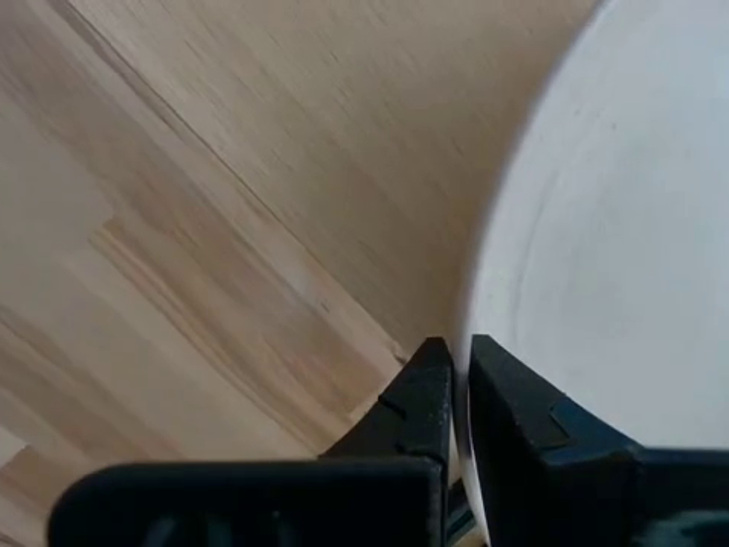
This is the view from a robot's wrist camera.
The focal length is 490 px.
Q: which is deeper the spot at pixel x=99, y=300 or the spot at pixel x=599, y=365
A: the spot at pixel x=99, y=300
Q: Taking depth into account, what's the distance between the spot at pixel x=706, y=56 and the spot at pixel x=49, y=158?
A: roughly 10.9 inches
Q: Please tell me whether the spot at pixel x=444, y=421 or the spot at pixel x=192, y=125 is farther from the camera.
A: the spot at pixel x=192, y=125
